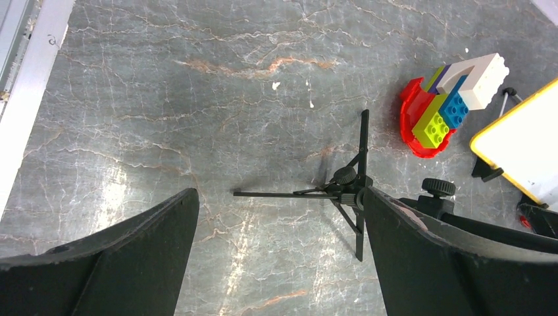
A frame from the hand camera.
The depth of point (69, 17) is 23 cm.
Point (435, 158) is at a depth of 41 cm.
distance from point (480, 280) to point (435, 158) is roughly 40 cm
The image puts point (480, 280) at a depth of 6 cm.
The depth of point (301, 98) is 32 cm.
Between point (102, 170) and point (401, 72), the lens is nearest to point (102, 170).
Along the camera's viewing axis, point (487, 131) is 41 cm out.
